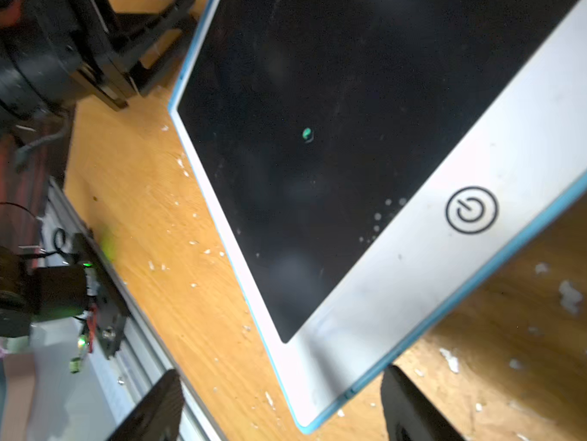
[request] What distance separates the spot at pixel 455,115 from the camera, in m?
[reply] 0.085
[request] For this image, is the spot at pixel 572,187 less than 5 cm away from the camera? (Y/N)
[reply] N
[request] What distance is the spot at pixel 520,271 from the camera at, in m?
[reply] 0.121
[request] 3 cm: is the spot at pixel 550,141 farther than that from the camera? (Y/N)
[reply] Y
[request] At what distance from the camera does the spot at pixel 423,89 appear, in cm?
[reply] 9.1
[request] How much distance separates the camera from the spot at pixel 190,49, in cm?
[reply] 21.9
